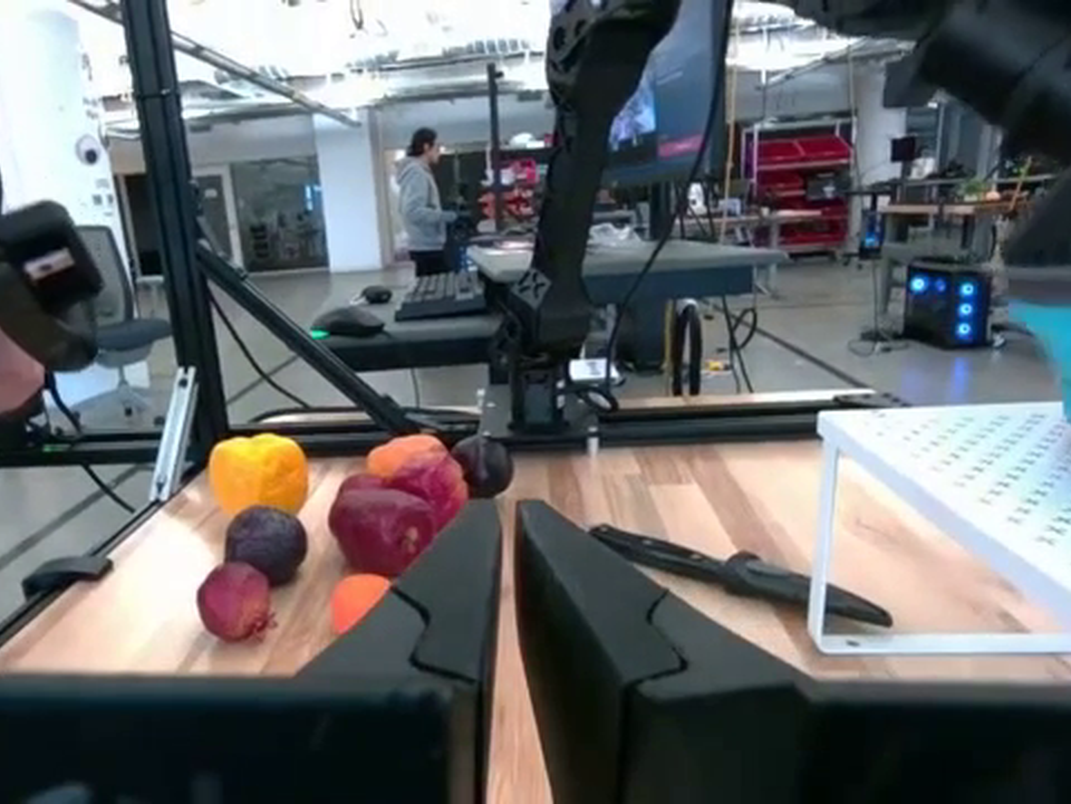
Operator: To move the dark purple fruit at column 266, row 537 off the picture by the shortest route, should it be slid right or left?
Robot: left
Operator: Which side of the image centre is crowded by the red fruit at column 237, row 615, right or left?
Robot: left
